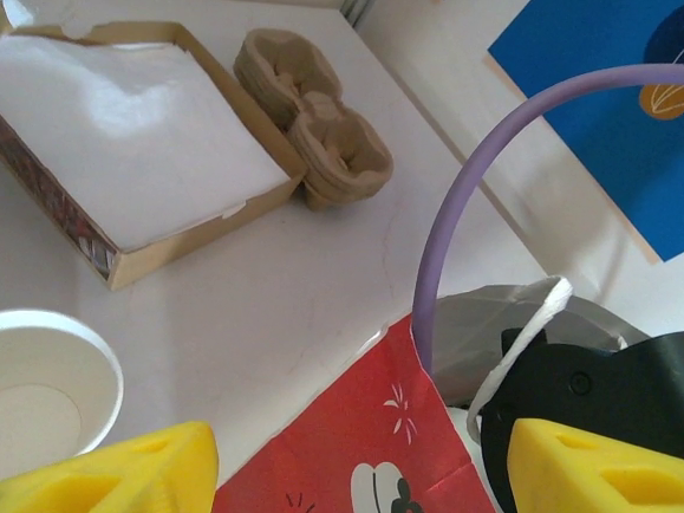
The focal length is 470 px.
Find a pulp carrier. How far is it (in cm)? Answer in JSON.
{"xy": [313, 123], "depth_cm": 49.2}
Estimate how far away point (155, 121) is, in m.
0.426
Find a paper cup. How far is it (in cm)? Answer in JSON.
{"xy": [30, 396], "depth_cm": 29.8}
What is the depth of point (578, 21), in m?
0.638
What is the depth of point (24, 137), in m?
0.349
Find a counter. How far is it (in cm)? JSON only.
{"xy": [332, 260], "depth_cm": 50.1}
